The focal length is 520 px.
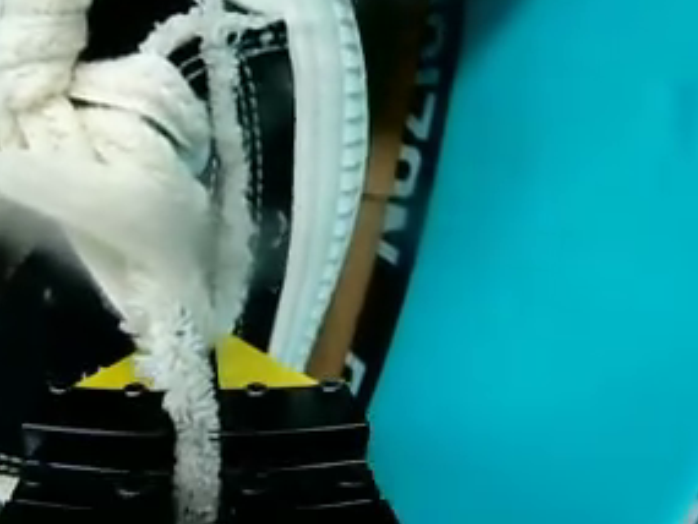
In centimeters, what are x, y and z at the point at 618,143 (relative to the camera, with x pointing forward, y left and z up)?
(11.0, -6.6, 2.3)

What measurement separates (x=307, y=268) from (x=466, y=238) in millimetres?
53

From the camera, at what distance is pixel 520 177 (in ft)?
0.46

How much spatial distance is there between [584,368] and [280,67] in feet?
0.34

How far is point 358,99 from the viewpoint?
5.01 inches

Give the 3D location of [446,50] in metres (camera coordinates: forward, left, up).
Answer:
(0.172, -0.038, 0.072)

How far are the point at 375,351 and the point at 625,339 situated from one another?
0.341 feet

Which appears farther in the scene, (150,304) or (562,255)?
(562,255)

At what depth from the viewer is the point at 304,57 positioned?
0.377 feet

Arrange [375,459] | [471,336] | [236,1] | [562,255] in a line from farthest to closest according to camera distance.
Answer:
[375,459] → [471,336] → [562,255] → [236,1]

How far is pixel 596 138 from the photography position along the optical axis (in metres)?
0.12

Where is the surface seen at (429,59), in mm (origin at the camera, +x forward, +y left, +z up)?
(181, -32, 72)

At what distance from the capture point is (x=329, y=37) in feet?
0.38

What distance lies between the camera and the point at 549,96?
13.0 centimetres

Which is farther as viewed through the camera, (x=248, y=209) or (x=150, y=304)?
(x=248, y=209)

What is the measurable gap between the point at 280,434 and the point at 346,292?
0.12 meters

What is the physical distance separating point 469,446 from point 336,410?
0.237 ft

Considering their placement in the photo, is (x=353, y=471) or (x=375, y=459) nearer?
(x=353, y=471)

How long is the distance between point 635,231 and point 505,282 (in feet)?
0.14

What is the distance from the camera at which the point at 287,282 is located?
135 millimetres

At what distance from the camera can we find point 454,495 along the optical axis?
5.71 inches

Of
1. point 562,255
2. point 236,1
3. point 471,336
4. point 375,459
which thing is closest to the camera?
point 236,1

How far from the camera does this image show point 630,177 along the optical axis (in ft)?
0.35
